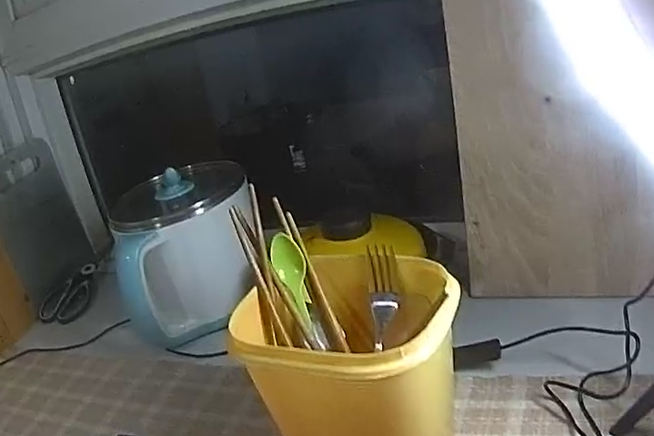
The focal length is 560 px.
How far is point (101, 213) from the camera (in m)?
0.827
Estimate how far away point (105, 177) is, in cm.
79.6
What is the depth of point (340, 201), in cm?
72.4
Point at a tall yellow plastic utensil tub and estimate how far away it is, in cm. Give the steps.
Pixel: (367, 422)
Opposite edges: (246, 367), (453, 377)
Size in pixels = √((453 − 246)² + (377 − 367)²) = 207 px
Physical size ≈ 13.3 cm
Depth = focal length × physical size / size in pixels = 560 × 13.3 / 207 = 36.0 cm
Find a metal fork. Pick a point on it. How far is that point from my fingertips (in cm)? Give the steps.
Where the fingertips would meet: at (390, 430), depth ≈ 12.9 cm
Metal fork: at (382, 258), depth ≈ 40.3 cm
Ahead = object depth − fingertip depth = 40.3 − 12.9 = 27.4 cm
Right of the fingertips ≈ -0.3 cm
Down from the fingertips ≈ -5.0 cm
Total distance = √(ahead² + right² + down²) = √(27.4² + (-0.3)² + (-5.0)²) = 27.9 cm
